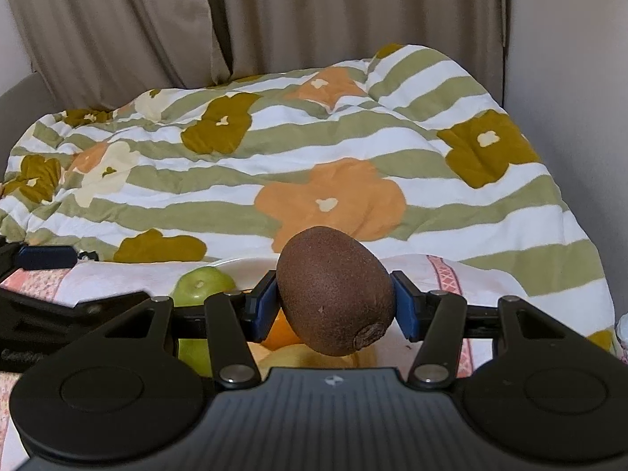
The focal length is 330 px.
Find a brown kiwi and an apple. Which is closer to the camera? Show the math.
Brown kiwi: pixel (335, 290), depth ≈ 11.4 cm
Apple: pixel (202, 283), depth ≈ 23.0 cm
Depths: 11.4 < 23.0
Closer to the camera: brown kiwi
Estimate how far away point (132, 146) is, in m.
0.896
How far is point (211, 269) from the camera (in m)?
0.247
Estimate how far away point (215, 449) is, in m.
0.038
